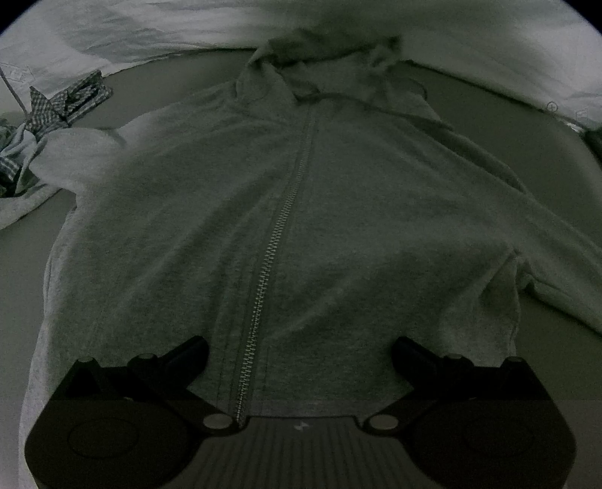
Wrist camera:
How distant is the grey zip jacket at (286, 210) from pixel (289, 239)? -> 2.4 cm.
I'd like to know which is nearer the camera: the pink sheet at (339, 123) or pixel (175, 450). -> The camera can't see the pink sheet from here.
